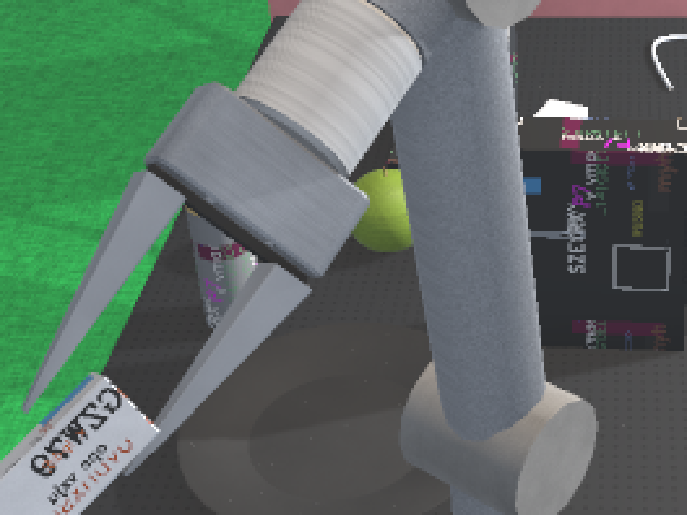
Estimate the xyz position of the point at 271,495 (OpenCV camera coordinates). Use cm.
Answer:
(-5.4, 18.4, 112.9)

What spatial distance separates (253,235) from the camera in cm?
66.6

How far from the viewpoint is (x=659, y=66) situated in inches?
64.76

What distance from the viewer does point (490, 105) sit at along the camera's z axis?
2.392 feet

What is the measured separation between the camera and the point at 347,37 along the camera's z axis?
65.3cm

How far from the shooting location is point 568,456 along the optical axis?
0.903 m

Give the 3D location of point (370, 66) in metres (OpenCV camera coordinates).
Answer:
(0.012, -0.089, 0.655)

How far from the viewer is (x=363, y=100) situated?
65.6 centimetres

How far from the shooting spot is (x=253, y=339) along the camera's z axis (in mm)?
660

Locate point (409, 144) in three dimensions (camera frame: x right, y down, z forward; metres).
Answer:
(0.035, -0.060, 0.751)

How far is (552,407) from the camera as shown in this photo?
0.876 meters

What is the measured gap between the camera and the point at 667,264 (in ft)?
3.850
